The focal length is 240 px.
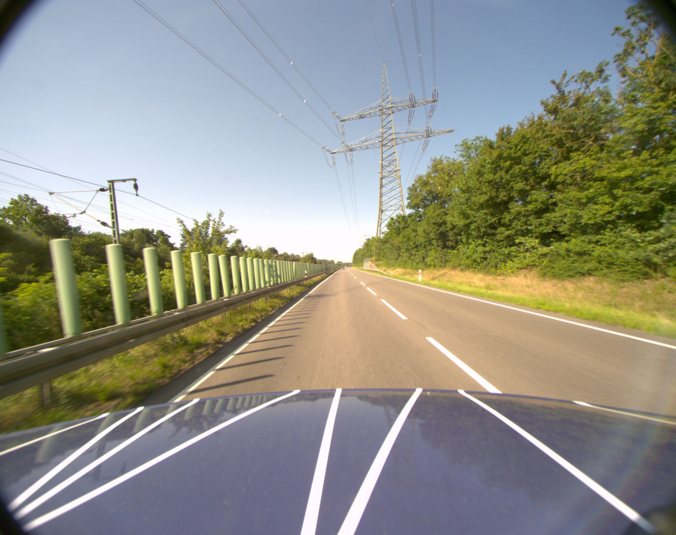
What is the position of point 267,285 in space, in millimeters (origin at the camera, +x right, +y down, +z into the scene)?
(-3275, 698, 10847)

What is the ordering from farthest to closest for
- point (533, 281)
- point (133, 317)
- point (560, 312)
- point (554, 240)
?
point (554, 240) → point (533, 281) → point (560, 312) → point (133, 317)

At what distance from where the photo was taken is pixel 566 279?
419 inches

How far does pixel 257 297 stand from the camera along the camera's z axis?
8295 mm

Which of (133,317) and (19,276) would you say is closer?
(133,317)

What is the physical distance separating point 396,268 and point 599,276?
112 feet

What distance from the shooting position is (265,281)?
10.4 metres

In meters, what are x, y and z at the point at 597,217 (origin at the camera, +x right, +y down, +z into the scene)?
(10.39, -2.12, 9.55)

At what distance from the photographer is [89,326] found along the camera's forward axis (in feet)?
18.7

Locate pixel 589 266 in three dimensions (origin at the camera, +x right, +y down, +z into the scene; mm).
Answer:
(10450, -144, 9936)

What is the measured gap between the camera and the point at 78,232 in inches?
1476

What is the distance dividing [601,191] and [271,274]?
1462cm

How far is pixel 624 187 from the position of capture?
837 cm

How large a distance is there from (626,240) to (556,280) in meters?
2.81

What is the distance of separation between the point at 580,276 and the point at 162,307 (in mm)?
15930

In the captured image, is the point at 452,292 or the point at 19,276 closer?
the point at 452,292

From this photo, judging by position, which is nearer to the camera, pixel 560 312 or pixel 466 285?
pixel 560 312

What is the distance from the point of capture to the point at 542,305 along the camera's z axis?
8743 millimetres

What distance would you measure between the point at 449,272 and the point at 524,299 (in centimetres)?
1164

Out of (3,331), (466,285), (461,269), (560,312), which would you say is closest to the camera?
(3,331)

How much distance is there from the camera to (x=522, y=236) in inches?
557

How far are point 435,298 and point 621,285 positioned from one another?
6.34m

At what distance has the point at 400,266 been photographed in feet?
138
